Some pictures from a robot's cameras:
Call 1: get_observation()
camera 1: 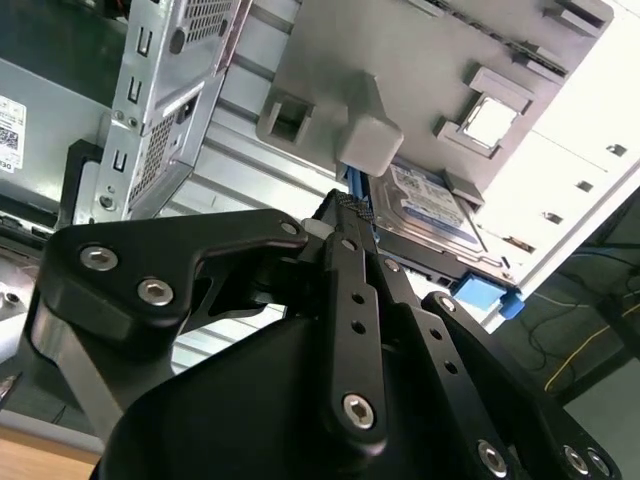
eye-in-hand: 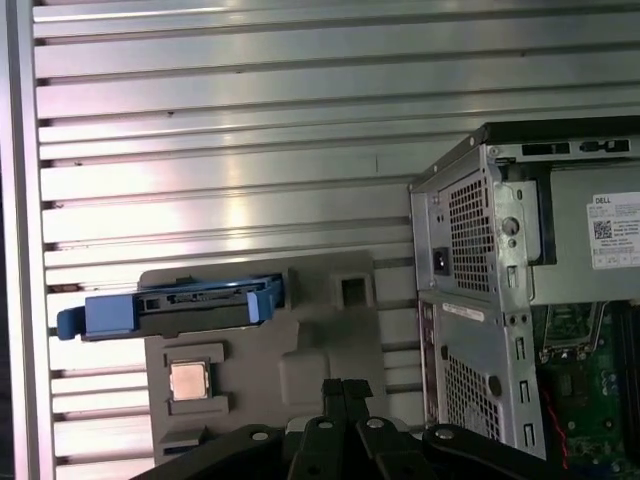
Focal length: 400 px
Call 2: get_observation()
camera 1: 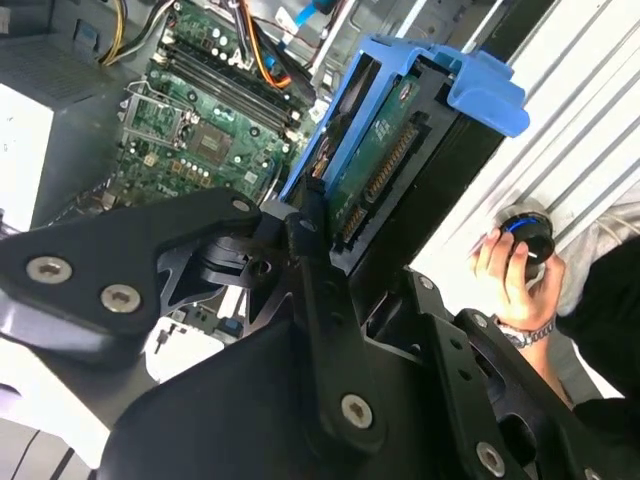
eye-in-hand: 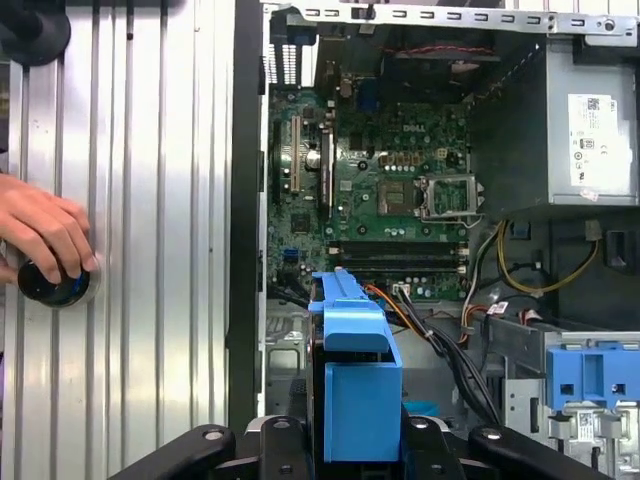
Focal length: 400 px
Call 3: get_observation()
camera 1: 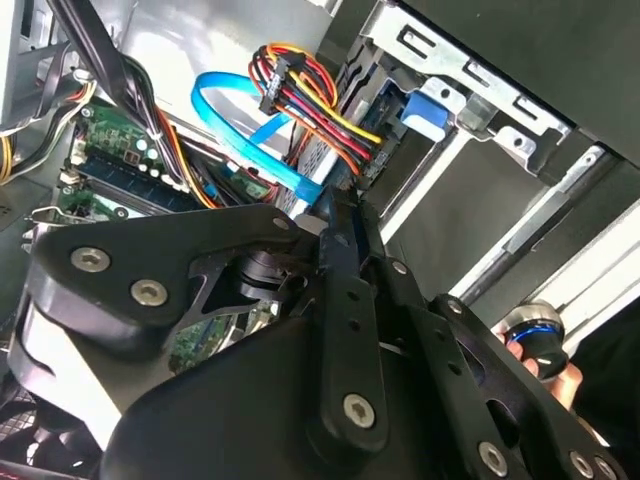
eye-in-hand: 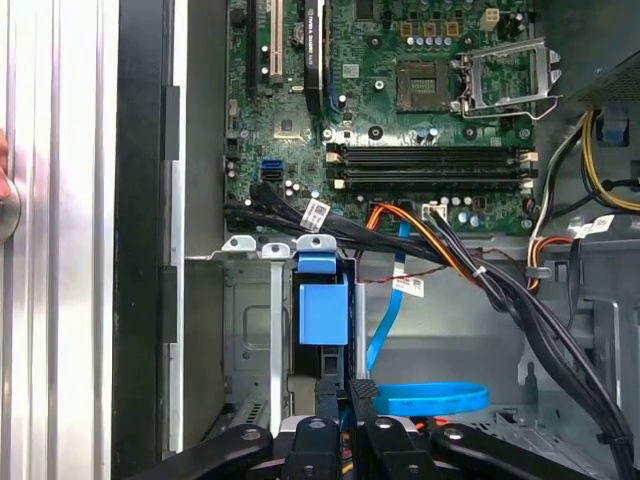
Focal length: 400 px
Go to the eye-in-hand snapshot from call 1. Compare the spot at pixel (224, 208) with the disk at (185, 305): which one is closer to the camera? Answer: disk at (185, 305)
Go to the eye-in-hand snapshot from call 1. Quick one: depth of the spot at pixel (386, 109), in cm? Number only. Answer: 38.8
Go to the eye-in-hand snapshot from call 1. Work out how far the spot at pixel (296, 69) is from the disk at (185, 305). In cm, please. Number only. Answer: 27.0
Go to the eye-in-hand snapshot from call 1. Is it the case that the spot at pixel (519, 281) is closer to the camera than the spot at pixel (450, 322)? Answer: yes
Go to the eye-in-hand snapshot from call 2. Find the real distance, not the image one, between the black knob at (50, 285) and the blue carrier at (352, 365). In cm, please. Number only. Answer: 41.2
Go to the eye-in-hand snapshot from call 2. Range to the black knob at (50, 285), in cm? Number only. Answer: 40.6
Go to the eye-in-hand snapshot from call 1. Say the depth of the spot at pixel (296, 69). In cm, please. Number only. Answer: 38.8
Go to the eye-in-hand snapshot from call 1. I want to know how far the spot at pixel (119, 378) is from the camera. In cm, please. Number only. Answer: 37.1
